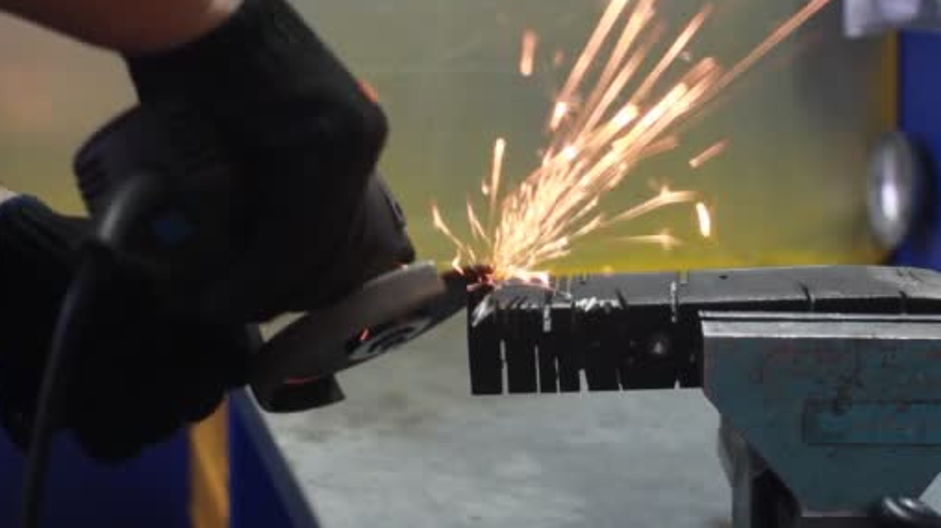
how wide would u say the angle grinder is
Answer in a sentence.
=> It's about 11.3 centimetres across.
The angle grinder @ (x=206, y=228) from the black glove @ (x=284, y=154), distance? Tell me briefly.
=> Estimated: 5.3 centimetres.
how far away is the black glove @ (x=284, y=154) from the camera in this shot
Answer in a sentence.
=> It's roughly 84.7 centimetres from the lens.
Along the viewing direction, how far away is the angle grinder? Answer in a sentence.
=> It's 84.5 centimetres away.
